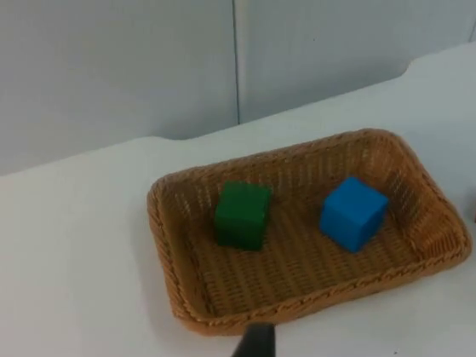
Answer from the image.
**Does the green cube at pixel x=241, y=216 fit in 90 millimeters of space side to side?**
yes

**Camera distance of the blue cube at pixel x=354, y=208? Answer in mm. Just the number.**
532

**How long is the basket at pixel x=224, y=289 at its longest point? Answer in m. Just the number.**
0.291

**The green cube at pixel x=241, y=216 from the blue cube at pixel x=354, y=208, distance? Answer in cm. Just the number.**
11.6

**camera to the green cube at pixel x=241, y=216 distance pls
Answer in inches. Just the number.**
20.4

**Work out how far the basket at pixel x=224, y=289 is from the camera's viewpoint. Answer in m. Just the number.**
0.525

